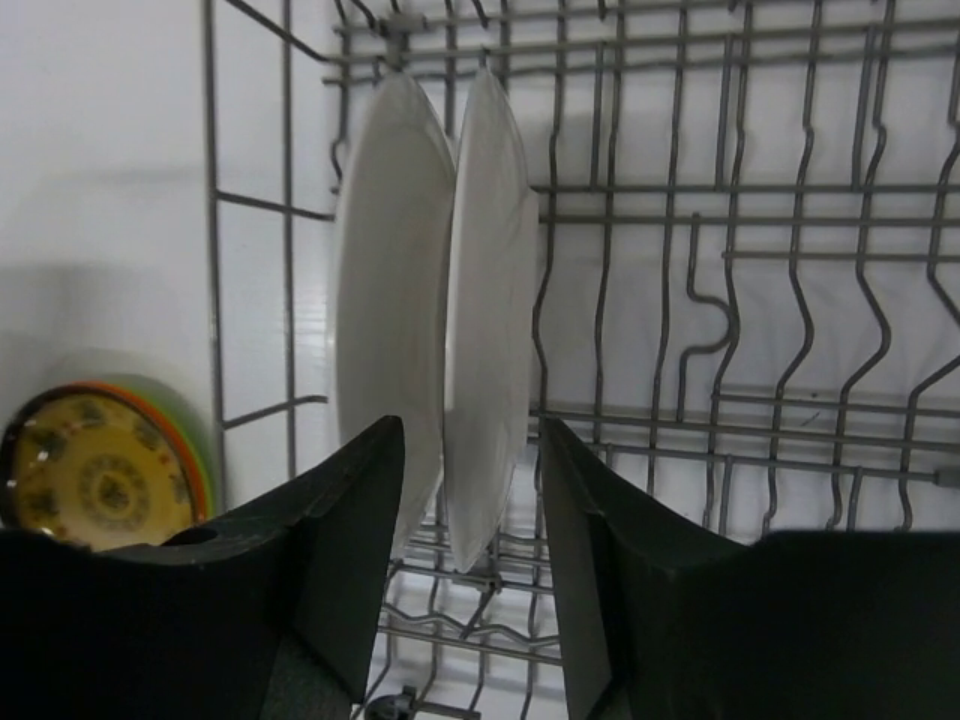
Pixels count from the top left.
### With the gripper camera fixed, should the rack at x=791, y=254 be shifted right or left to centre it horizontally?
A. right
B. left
B

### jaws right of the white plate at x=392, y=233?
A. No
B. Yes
B

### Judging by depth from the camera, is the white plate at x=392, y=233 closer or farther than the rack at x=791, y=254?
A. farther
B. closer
B

